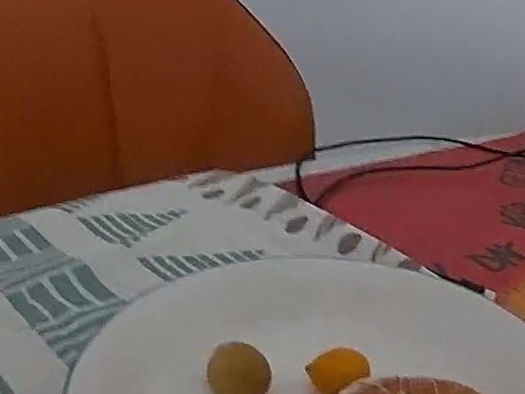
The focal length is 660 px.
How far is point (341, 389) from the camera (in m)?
0.278
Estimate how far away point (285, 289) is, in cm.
32.1
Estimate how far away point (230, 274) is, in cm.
31.8
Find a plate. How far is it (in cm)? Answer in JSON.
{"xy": [134, 380], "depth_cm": 25.9}
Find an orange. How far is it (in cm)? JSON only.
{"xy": [335, 367], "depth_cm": 28.1}
